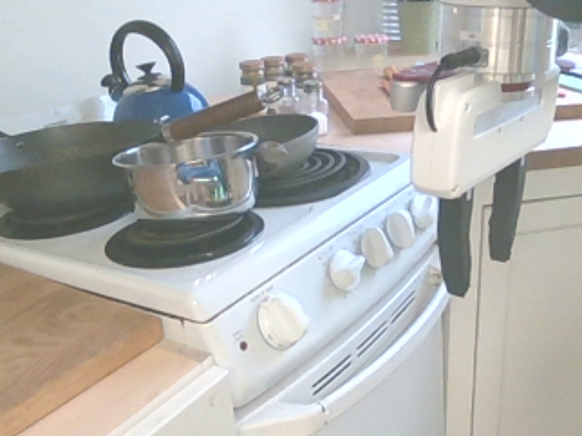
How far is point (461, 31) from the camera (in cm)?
51.0
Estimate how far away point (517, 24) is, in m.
0.496
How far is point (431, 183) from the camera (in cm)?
49.8
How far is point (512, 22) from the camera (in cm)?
49.5
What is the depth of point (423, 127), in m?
0.490
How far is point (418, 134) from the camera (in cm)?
49.3
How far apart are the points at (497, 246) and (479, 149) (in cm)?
15.2
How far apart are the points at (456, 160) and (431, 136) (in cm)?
2.4
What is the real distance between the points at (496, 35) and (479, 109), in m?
0.052
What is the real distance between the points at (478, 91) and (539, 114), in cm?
13.4
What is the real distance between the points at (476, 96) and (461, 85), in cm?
1.6
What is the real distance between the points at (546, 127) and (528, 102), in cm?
5.1
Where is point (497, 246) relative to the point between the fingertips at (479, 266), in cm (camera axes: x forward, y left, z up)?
2.9, -2.2, 1.6
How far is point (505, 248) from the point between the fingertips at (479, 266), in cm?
4.0
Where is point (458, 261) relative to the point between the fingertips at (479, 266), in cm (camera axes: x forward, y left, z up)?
-5.1, 2.7, 0.7
